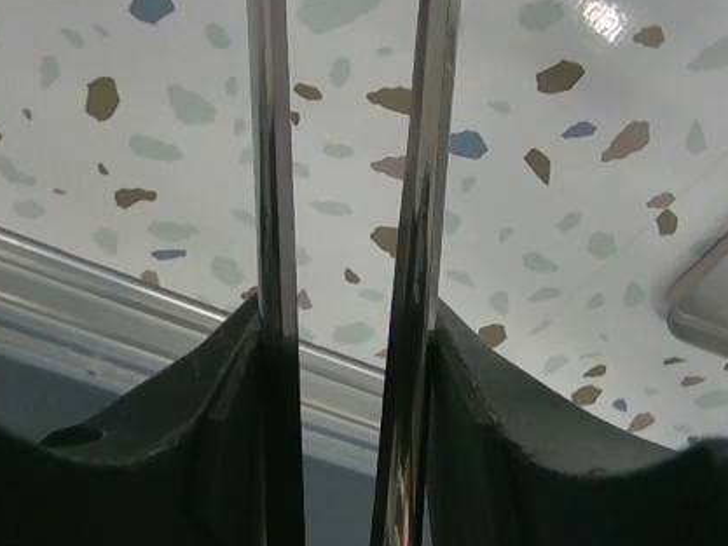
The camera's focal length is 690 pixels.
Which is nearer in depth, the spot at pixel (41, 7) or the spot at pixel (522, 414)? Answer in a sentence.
Comparing how far the spot at pixel (41, 7) and the spot at pixel (522, 414) are from the camera, the nearer is the spot at pixel (522, 414).
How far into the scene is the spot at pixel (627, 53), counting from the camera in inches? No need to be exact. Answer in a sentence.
In this image, the depth of the spot at pixel (627, 53) is roughly 9 inches.
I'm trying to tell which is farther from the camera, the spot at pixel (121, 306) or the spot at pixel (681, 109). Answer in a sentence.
Comparing how far the spot at pixel (121, 306) and the spot at pixel (681, 109) are from the camera, the farther is the spot at pixel (121, 306).
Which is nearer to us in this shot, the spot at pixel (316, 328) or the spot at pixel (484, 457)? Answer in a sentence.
Looking at the spot at pixel (316, 328) and the spot at pixel (484, 457), the camera sits closer to the spot at pixel (484, 457).
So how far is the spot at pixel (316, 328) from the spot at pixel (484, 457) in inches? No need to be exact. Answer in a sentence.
The straight-line distance between the spot at pixel (316, 328) and the spot at pixel (484, 457) is 10 inches.
